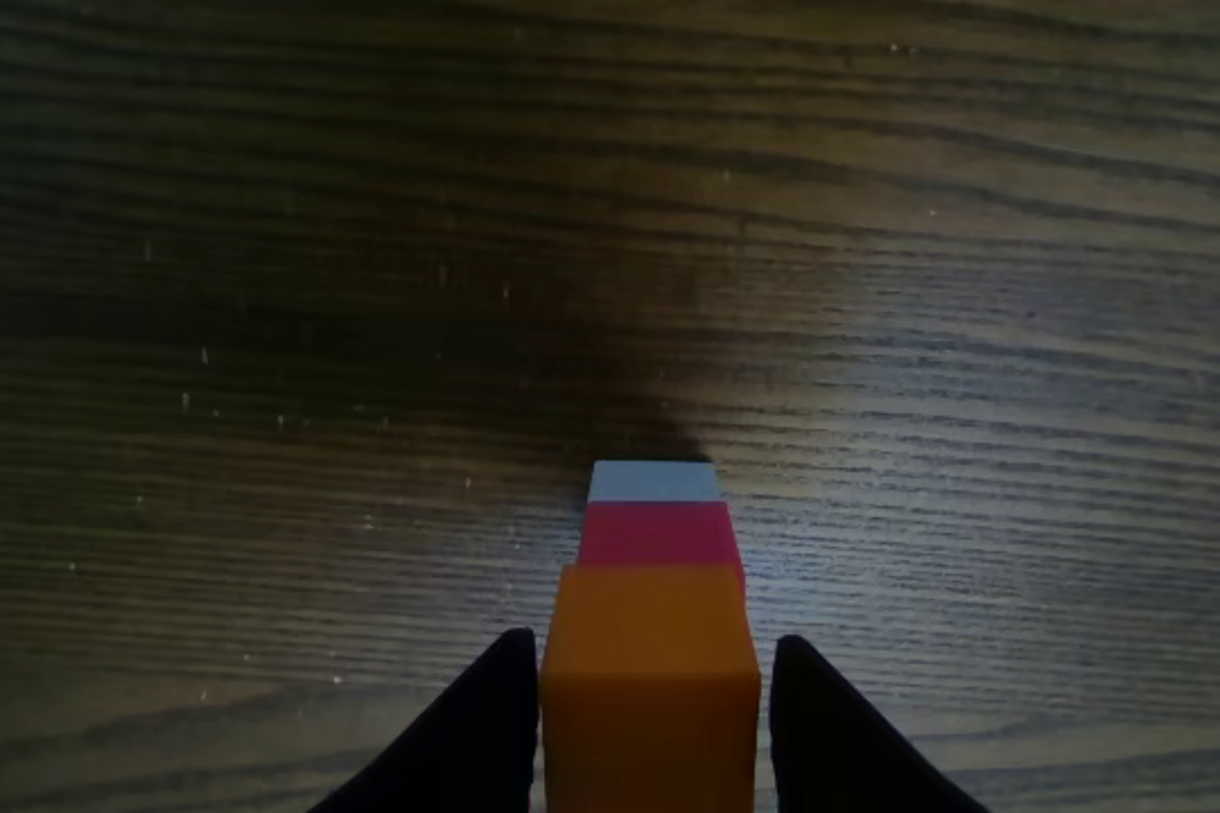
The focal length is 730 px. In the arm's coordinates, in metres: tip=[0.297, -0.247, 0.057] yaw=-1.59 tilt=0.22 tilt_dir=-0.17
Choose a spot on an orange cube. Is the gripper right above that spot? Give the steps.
Orange cube: pixel (649, 712)
Spot straight below the gripper: (647, 677)
Error right in the picture ≈ 0.000 m
Error up in the picture ≈ 0.002 m
Picture right, in the arm's axes = (cos(yaw), sin(yaw)) = (cos(-1.59), sin(-1.59)) = (-0.019, -1.000)
Picture up, in the arm's axes = (-sin(yaw), cos(yaw)) = (1.000, -0.019)
Move = error right × picture right + error up × picture up = 0.000 × (-0.019, -1.000) + 0.002 × (1.000, -0.019) = (0.002, 0.000) m
New position = tip + move = (0.297, -0.247) + (0.002, 0.000) = (0.299, -0.247) m
Distance to move = √(0.002² + 0.000²) = 0.002 m
Lined up (within 0.02 m)? 0.002 < 0.02, so yes
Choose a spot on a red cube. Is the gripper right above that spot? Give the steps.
Red cube: pixel (660, 536)
Spot straight below the gripper: (647, 677)
Error right in the picture ≈ 0.002 m
Error up in the picture ≈ 0.009 m
Picture right, in the arm's axes = (cos(yaw), sin(yaw)) = (cos(-1.59), sin(-1.59)) = (-0.019, -1.000)
Picture up, in the arm's axes = (-sin(yaw), cos(yaw)) = (1.000, -0.019)
Move = error right × picture right + error up × picture up = 0.002 × (-0.019, -1.000) + 0.009 × (1.000, -0.019) = (0.009, -0.002) m
New position = tip + move = (0.297, -0.247) + (0.009, -0.002) = (0.306, -0.249) m
Distance to move = √(0.009² + (-0.002)²) = 0.009 m
Lined up (within 0.02 m)? 0.009 < 0.02, so yes
